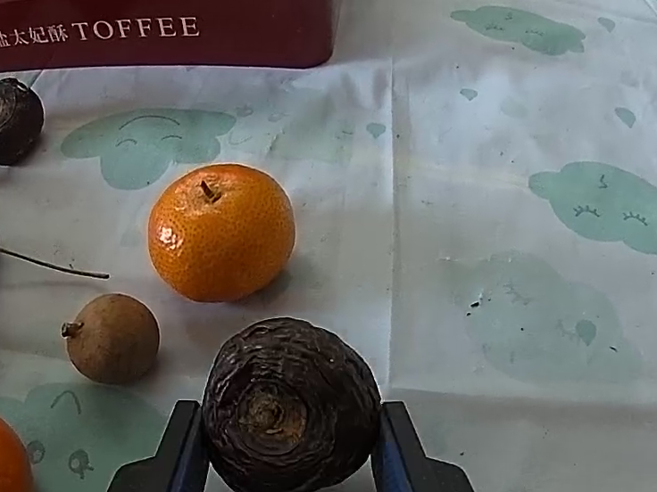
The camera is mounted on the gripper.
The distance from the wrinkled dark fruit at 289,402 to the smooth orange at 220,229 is 5 cm.
